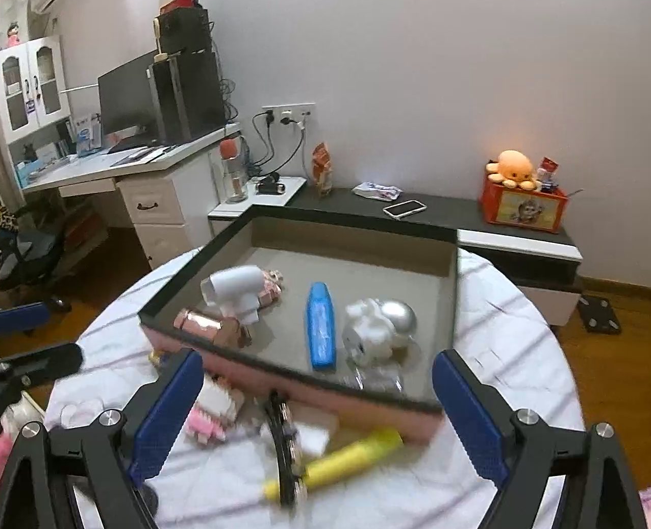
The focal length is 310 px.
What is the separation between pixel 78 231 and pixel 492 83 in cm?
266.0

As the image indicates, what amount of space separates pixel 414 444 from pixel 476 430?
0.537 feet

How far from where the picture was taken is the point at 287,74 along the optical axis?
1163mm

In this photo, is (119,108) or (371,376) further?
(119,108)

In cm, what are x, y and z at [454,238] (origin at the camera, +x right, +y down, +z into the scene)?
(15.3, -3.0, 35.2)

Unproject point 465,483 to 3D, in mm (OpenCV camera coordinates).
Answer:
(104, 158, 172)

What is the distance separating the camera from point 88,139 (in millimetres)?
1542

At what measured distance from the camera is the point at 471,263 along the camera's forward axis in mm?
384

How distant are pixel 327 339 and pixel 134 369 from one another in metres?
0.206

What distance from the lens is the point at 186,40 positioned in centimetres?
92.5

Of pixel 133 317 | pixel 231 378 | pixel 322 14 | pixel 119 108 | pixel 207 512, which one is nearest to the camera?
pixel 207 512

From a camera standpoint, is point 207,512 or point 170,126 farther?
point 170,126

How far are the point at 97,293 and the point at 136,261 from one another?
1.121 feet

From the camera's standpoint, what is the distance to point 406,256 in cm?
38.5

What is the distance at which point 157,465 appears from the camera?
6.5 cm

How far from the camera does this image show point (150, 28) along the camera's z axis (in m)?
1.105

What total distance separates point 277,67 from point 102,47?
123.3 cm

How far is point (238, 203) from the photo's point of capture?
126.0 centimetres

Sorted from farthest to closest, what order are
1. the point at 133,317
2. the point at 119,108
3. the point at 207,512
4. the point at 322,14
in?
1. the point at 119,108
2. the point at 322,14
3. the point at 133,317
4. the point at 207,512

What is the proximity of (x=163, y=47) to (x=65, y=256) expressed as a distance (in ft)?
5.402

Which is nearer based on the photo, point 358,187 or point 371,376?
point 371,376

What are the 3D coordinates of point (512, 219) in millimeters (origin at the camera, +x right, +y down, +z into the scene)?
(721, -174, 1049)

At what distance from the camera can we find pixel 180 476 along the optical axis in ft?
0.611
